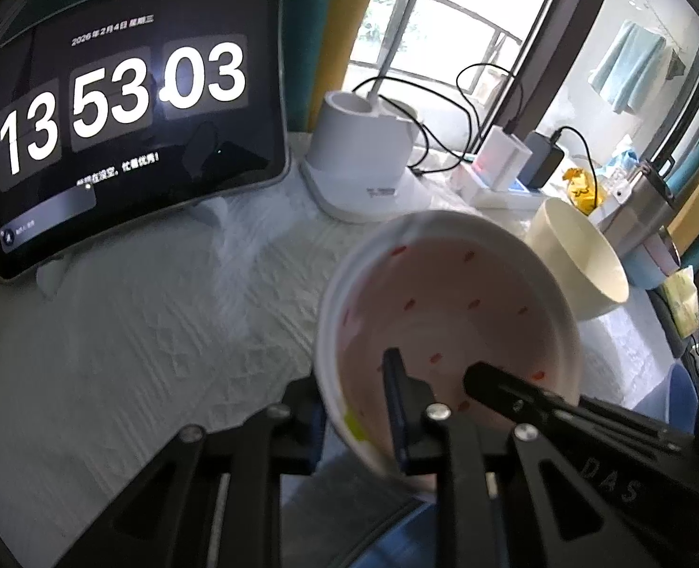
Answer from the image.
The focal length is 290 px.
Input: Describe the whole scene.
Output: A black gripper is at the rim of a bowl with a pink inside and small red marks, above a table with a pale, textured cover. A screen showing a large clock stands on the left, and a white device, cables and chargers sit near a window at the back. On the right are a cream bowl or cup, a metal jug-like container and other small items.
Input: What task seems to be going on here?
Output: Picking up or moving a bowl
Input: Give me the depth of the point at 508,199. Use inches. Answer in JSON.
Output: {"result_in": 10.8}
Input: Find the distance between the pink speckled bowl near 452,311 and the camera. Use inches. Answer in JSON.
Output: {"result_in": 5.7}
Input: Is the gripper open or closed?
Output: Partly open, around a bowl's rim
